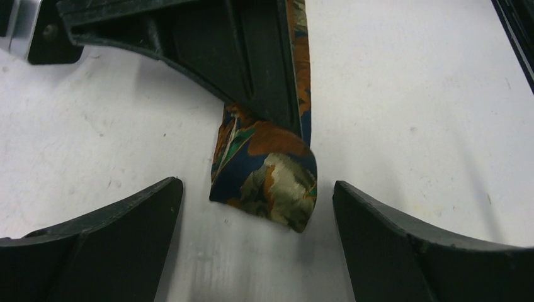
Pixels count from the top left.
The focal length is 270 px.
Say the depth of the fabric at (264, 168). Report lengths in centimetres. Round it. 12 cm.
